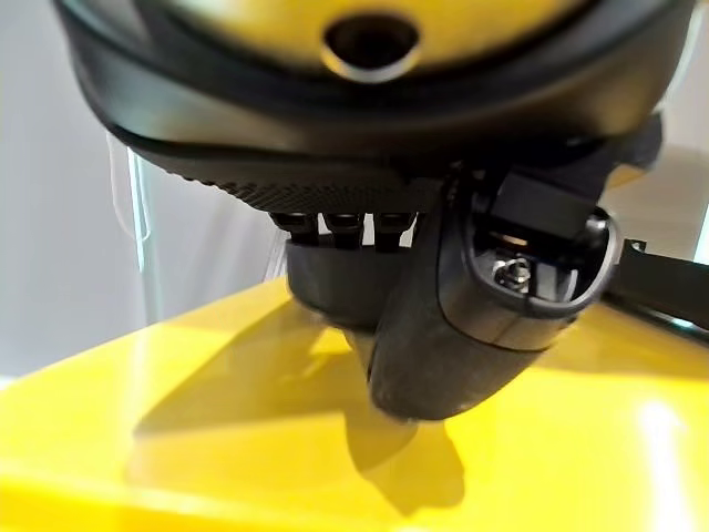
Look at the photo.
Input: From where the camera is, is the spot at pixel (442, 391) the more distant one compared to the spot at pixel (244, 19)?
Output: yep
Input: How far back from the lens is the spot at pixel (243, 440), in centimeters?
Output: 10.5 centimeters
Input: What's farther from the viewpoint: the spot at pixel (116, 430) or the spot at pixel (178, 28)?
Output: the spot at pixel (116, 430)
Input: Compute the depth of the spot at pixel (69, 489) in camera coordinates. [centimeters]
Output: 8.0 centimeters
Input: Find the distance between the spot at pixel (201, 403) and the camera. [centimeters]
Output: 12.0 centimeters
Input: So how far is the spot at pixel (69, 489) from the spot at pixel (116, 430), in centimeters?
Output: 2.5 centimeters
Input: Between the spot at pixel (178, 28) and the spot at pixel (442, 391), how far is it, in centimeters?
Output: 8.0 centimeters
